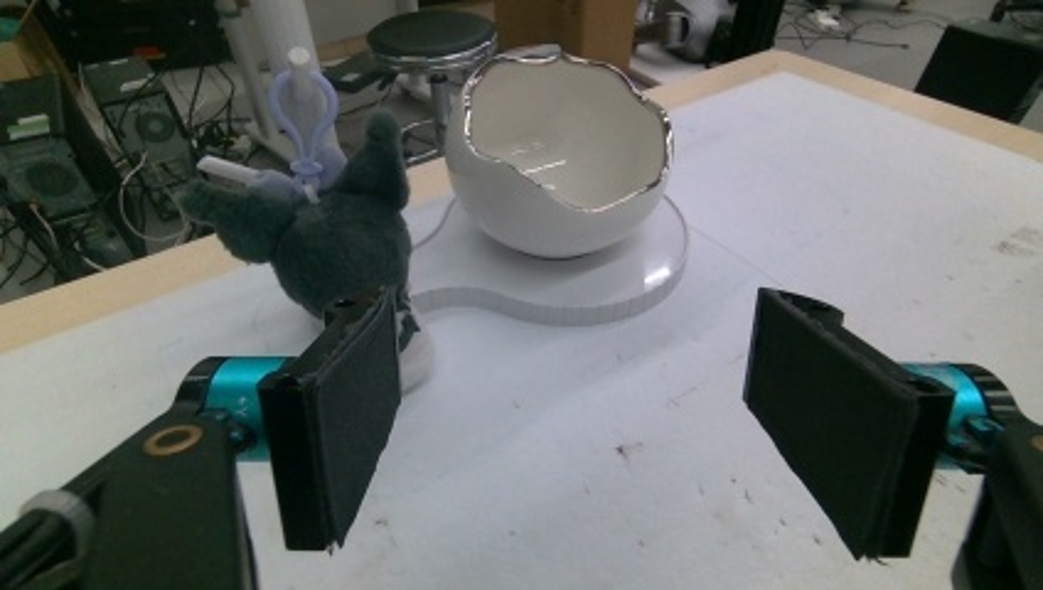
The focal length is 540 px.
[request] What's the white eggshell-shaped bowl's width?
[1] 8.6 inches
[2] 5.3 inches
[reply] [2]
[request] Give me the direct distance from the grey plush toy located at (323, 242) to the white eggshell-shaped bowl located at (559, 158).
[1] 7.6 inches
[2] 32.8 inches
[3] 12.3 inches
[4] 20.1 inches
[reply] [1]
